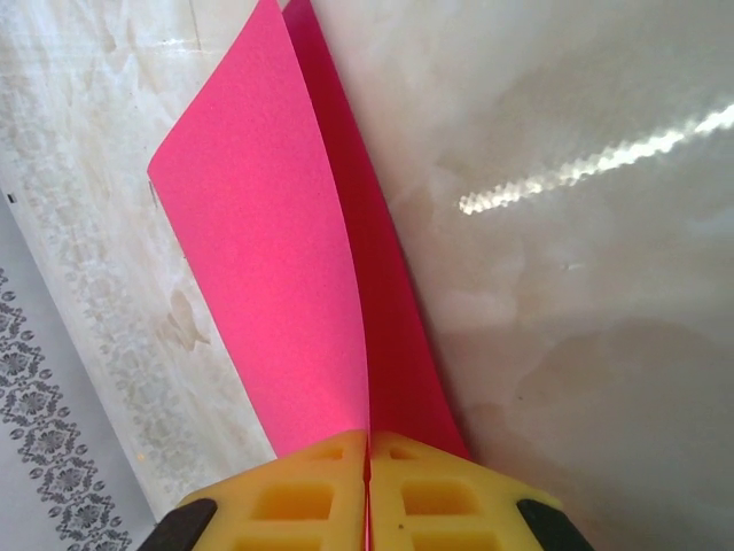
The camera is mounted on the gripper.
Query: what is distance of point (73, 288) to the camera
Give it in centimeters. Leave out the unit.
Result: 40.2
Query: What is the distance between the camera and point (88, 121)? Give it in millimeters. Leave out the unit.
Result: 194
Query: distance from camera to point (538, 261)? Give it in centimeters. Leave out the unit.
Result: 6.4
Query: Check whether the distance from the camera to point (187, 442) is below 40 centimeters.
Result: yes
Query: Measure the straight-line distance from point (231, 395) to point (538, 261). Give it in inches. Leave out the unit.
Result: 6.0
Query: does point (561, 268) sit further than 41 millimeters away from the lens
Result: yes
